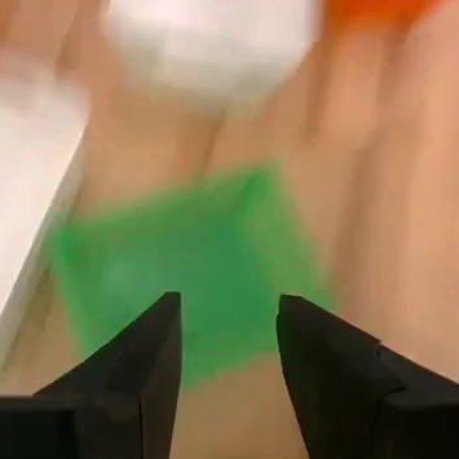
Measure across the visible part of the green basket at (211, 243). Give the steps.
True span ≈ 18.7 cm
Edges: (72, 324), (307, 242)
Span in pixels = √((307 - 72)² + (324 - 242)²) = 249 px
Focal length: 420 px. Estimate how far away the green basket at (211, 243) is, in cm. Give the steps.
Depth = focal length · true span / span in pixels = 420 · 18.7 / 249 = 31.5 cm
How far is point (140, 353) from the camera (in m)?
0.070
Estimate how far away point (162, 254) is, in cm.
31.0
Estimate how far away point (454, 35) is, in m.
0.397
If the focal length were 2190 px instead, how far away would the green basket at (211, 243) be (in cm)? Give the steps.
Depth = focal length · true span / span in pixels = 2190 · 18.7 / 249 = 164.5 cm
